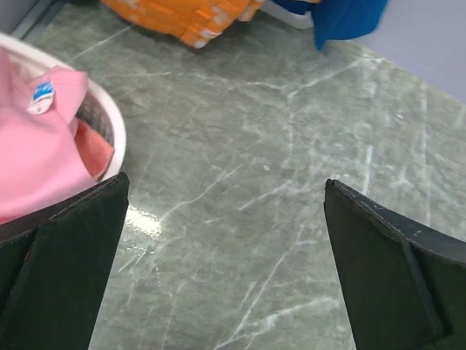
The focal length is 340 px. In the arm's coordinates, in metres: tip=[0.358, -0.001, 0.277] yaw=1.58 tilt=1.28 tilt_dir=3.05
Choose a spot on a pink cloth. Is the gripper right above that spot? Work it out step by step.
Pink cloth: at (23, 166)
Going straight down, the gripper lands at: (160, 242)
Offset right in the image ≈ -0.119 m
Offset up in the image ≈ 0.038 m
Image right, in the arm's axes = (cos(yaw), sin(yaw)) = (cos(1.58), sin(1.58)) = (-0.009, 1.000)
Image up, in the arm's axes = (-sin(yaw), cos(yaw)) = (-1.000, -0.009)
Move = offset right × image right + offset up × image up = -0.119 × (-0.009, 1.000) + 0.038 × (-1.000, -0.009) = (-0.037, -0.119) m
New position = tip + move = (0.358, -0.001) + (-0.037, -0.119) = (0.321, -0.120) m
Distance to move = √((-0.037)² + (-0.119)²) = 0.125 m
Lined up (within 0.02 m)? 0.125 ≥ 0.02, so no
